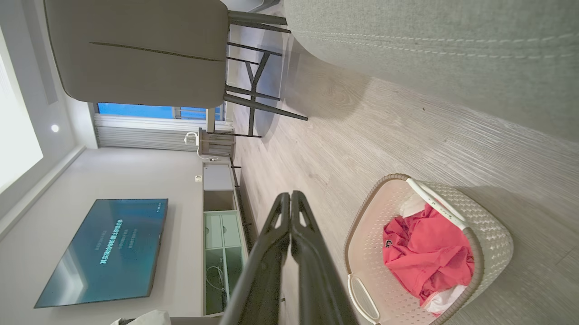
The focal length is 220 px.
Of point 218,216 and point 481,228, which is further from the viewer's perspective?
point 218,216

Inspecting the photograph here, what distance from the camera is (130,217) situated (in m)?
2.179

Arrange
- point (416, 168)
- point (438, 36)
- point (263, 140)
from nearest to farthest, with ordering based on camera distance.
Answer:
point (438, 36) → point (416, 168) → point (263, 140)

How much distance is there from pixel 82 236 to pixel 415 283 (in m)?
2.581

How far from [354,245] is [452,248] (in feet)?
0.665

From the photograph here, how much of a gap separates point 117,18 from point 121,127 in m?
3.124

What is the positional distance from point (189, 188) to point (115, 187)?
0.863 metres

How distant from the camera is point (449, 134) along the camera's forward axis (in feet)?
1.478

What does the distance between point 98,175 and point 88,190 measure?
295 millimetres

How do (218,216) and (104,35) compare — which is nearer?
(104,35)

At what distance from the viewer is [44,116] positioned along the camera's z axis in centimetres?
261.7

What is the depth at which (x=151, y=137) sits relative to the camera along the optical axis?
3301 millimetres

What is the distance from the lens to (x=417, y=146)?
51.9cm

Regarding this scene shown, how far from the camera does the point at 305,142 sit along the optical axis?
1104 mm

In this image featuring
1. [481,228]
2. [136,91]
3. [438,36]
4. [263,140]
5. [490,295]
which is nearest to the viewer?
[438,36]

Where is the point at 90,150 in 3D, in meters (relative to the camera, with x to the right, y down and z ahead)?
(-2.941, -0.131, 3.226)

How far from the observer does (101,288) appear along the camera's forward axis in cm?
155.3

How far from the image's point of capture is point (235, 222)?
197.1cm

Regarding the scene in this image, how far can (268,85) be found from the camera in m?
1.761

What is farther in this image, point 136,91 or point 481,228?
point 136,91

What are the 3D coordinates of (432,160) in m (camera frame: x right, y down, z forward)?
(0.315, 0.000, 0.485)

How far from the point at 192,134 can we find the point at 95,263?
1904mm

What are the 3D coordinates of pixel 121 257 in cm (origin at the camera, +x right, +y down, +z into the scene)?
(-137.9, 81.0, 179.7)
